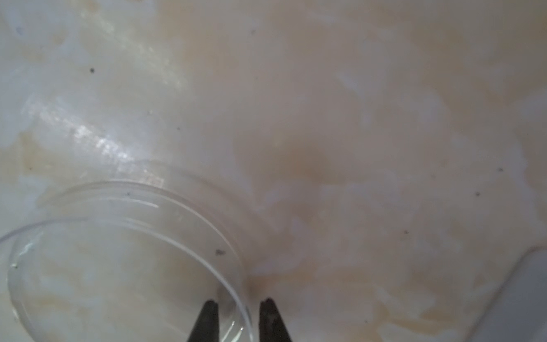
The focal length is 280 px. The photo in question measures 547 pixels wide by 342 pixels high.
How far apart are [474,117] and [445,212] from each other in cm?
3.0

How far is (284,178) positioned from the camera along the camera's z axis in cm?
8.8

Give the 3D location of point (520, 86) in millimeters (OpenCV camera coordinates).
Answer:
(69, -23, 87)

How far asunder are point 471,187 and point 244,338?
9.3 cm

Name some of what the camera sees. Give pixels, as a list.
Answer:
- clear round dish (100, 286)

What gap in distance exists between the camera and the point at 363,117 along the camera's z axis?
0.084 m

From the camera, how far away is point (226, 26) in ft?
0.232

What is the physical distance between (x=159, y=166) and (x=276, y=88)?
41 millimetres

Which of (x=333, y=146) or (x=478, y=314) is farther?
(x=478, y=314)

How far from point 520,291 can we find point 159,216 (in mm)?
126

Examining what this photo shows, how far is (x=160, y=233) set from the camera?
0.089m

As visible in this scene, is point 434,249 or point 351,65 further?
point 434,249

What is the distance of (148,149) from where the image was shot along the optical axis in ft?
0.260

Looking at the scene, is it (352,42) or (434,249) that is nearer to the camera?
(352,42)

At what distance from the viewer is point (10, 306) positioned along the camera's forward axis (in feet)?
0.302

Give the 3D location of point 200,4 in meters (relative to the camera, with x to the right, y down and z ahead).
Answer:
(-0.019, -0.040, 0.068)

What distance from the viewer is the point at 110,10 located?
0.214 ft

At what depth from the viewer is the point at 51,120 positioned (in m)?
0.072
